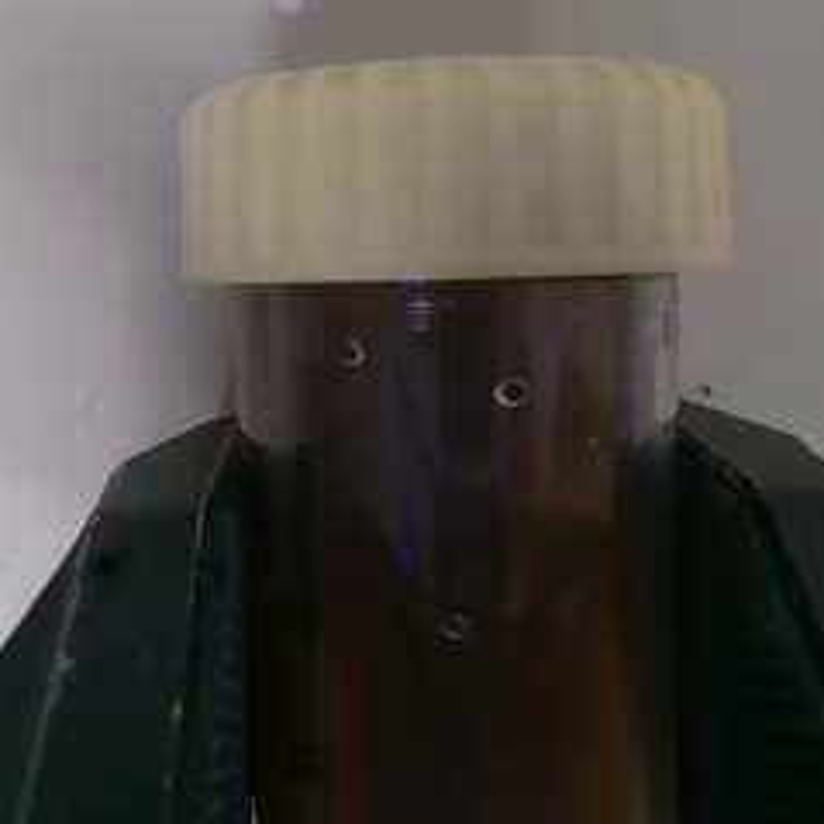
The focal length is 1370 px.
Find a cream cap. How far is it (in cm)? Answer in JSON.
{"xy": [456, 167], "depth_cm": 7.6}
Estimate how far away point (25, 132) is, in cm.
10.1
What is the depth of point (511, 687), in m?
0.077
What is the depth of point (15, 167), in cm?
10.1
